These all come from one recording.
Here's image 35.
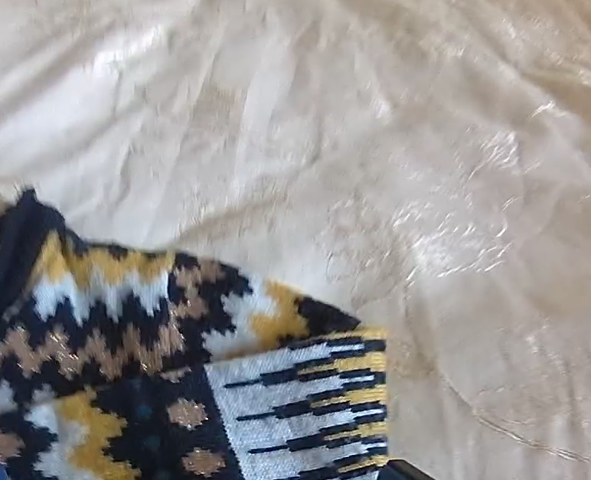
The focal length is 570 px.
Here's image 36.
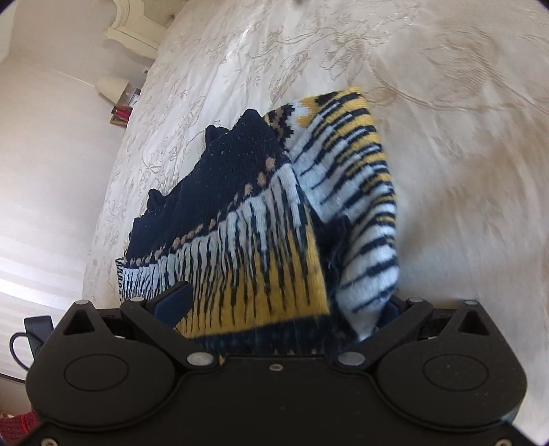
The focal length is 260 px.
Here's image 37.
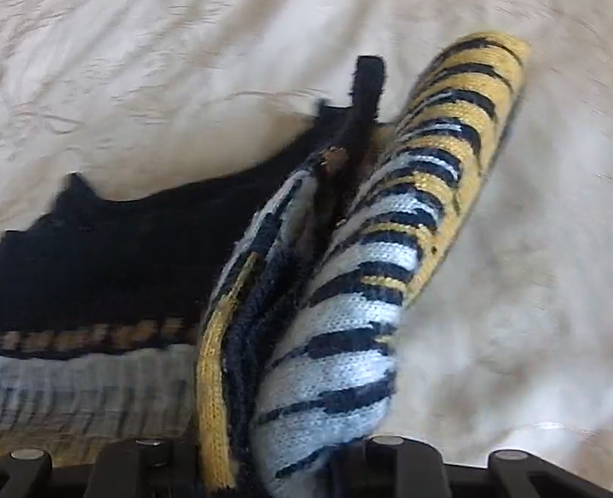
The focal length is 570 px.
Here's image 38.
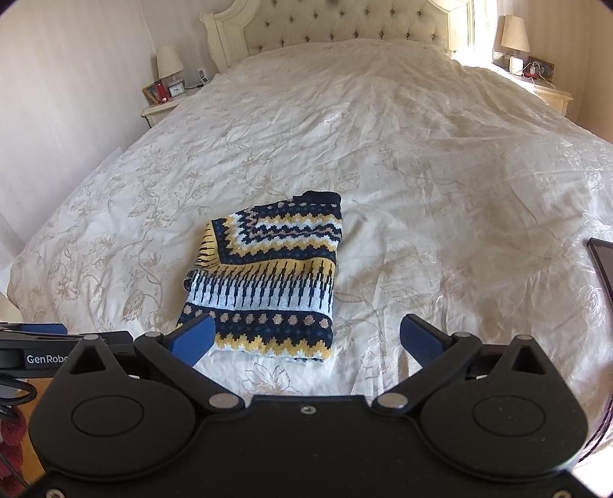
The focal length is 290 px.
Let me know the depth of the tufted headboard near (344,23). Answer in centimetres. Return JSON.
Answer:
{"result_cm": 126.6}
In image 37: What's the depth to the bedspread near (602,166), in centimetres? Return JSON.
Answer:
{"result_cm": 23.5}
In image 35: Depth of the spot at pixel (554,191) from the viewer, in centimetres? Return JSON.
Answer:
{"result_cm": 29.6}
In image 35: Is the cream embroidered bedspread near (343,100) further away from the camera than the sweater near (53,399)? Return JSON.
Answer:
{"result": true}
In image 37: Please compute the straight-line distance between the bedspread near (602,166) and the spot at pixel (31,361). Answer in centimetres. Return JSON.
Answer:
{"result_cm": 30.6}
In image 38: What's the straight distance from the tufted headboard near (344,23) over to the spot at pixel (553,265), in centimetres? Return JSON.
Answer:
{"result_cm": 168.2}
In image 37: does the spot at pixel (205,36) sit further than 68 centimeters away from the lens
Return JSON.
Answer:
{"result": false}
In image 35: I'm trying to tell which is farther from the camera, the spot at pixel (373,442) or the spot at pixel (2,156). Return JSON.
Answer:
{"result": "spot at pixel (2,156)"}
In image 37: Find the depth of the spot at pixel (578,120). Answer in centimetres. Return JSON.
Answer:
{"result_cm": 24.8}
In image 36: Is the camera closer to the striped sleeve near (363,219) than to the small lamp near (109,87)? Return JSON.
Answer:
{"result": true}
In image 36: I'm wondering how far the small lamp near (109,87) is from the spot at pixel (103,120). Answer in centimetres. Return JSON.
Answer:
{"result_cm": 24.7}
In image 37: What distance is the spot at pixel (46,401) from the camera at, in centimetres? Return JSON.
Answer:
{"result_cm": 26.8}
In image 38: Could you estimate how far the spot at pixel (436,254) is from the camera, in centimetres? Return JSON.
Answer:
{"result_cm": 37.5}
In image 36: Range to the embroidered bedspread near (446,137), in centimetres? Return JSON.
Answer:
{"result_cm": 9.6}
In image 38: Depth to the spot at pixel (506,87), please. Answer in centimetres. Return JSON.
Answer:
{"result_cm": 79.7}
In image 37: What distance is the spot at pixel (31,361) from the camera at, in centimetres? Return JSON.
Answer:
{"result_cm": 28.1}
